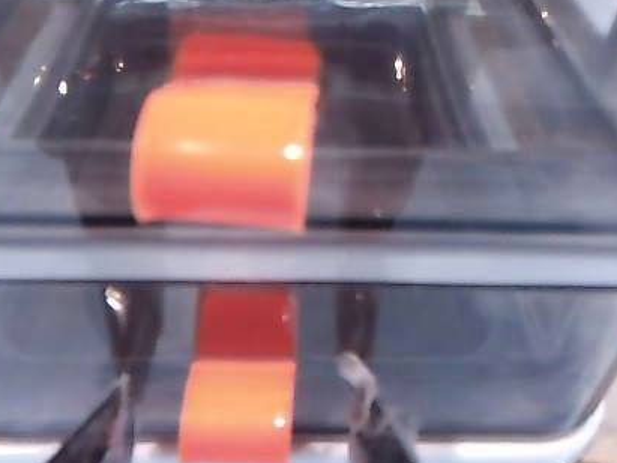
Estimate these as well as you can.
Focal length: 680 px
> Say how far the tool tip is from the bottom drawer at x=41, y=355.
3.7cm
